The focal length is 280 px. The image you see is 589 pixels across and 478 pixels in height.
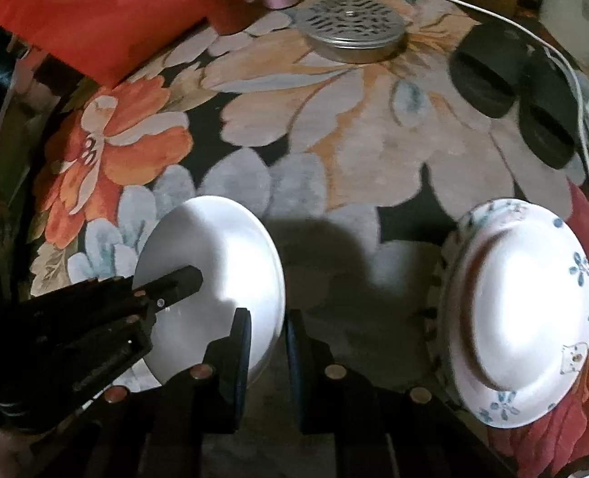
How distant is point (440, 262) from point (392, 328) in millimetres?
72

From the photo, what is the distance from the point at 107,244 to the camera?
0.301 m

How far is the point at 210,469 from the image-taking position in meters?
0.223

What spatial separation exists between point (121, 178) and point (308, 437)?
383 millimetres

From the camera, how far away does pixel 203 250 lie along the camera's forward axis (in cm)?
17.2

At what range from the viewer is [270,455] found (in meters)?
0.219

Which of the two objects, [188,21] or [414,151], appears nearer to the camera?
[414,151]

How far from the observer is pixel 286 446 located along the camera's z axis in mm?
219

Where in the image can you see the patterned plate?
(519,317)

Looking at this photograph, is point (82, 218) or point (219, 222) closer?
point (219, 222)

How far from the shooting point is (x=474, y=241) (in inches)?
6.87

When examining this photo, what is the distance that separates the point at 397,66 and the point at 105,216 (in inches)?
16.63

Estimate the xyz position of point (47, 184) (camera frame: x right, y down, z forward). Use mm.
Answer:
(-449, -109, 357)

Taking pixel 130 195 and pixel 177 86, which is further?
pixel 177 86

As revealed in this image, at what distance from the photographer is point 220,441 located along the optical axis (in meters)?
0.230

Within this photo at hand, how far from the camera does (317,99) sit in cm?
28.8

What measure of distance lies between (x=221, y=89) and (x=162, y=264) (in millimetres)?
259

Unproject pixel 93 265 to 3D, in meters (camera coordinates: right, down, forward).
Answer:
(-0.264, 0.033, 0.299)
